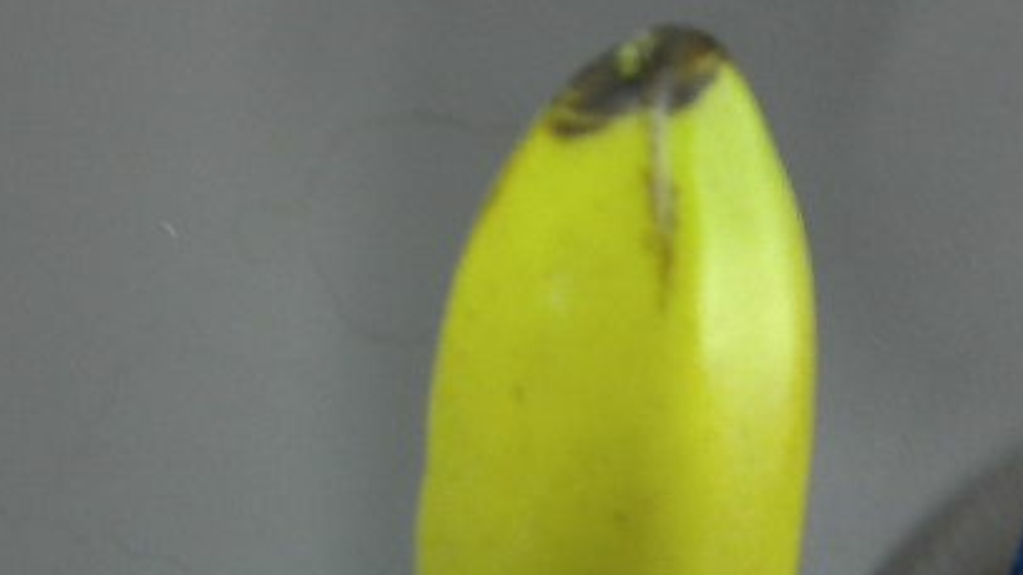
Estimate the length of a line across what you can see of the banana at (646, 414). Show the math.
Real span ≈ 4.1 cm
Edge pixels: (431, 404), (810, 423)
Span in pixels = √((810 − 431)² + (423 − 404)²) = 379 px
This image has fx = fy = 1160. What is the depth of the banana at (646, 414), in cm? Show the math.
Depth = focal length × real span / span in pixels = 1160 × 4.1 / 379 = 12.5 cm
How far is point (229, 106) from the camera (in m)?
0.34
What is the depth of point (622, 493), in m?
0.12
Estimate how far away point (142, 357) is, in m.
0.36
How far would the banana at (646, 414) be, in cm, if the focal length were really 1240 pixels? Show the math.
Depth = focal length × real span / span in pixels = 1240 × 4.1 / 379 = 13.4 cm
